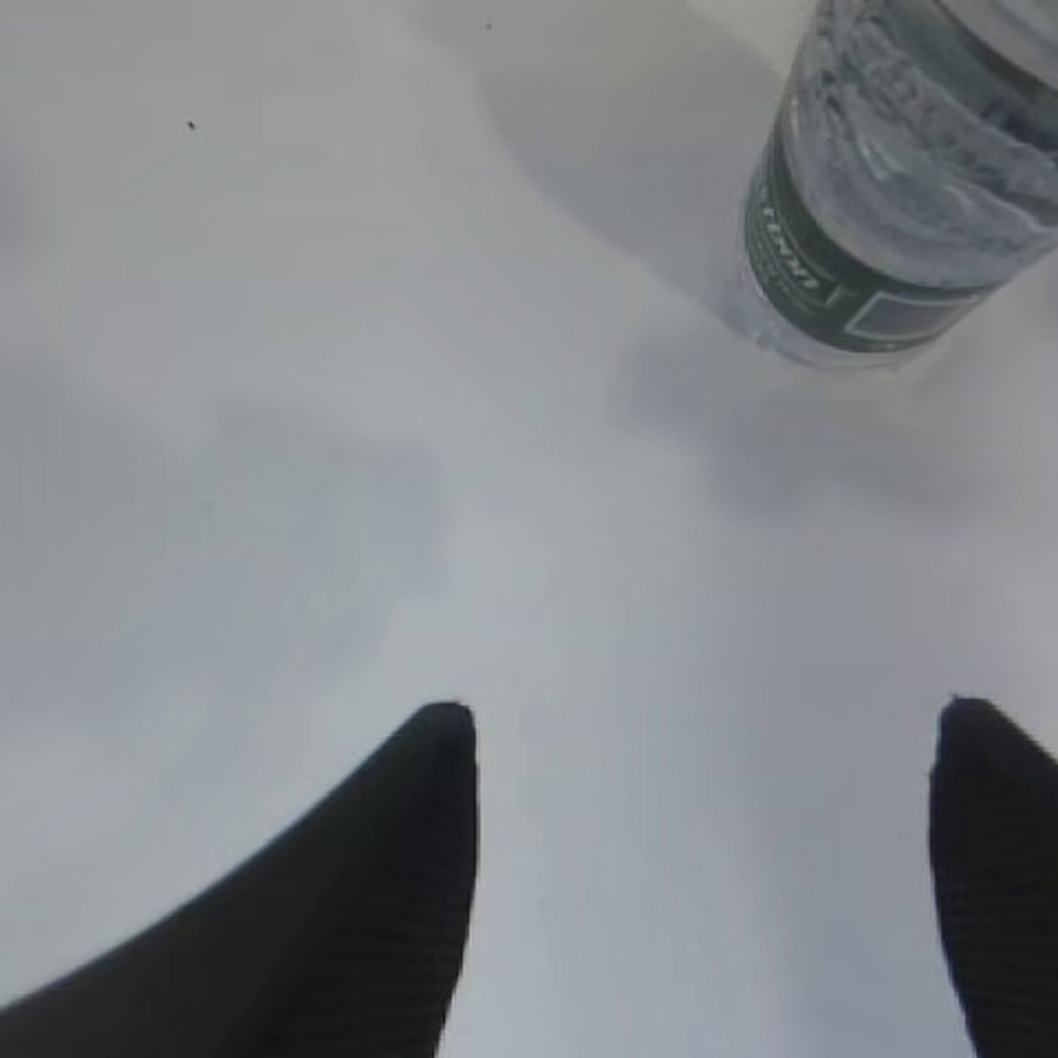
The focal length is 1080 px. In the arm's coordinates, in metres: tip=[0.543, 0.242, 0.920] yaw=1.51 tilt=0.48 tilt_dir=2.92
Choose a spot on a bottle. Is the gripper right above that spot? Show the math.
Bottle: pixel (953, 133)
Going straight down, the gripper lands at: (648, 689)
Gap right in the picture ≈ 0.037 m
Gap up in the picture ≈ 0.086 m
Picture right, in the arm's axes = (cos(yaw), sin(yaw)) = (cos(1.51), sin(1.51)) = (0.061, 0.998)
Picture up, in the arm's axes = (-sin(yaw), cos(yaw)) = (-0.998, 0.061)
Move = gap right × picture right + gap up × picture up = 0.037 × (0.061, 0.998) + 0.086 × (-0.998, 0.061) = (-0.084, 0.042) m
Target = tip + move = (0.543, 0.242) + (-0.084, 0.042) = (0.459, 0.284) m
Length of the move = √((-0.084)² + 0.042²) = 0.094 m
Lined up (within 0.02 m)? 0.094 ≥ 0.02, so no
